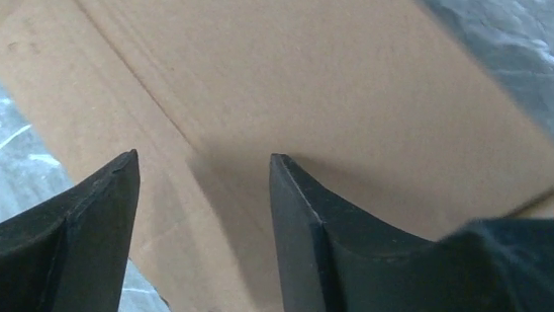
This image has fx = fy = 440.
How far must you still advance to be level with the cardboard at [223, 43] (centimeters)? Approx. 3.5 centimeters
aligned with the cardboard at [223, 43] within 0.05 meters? Yep
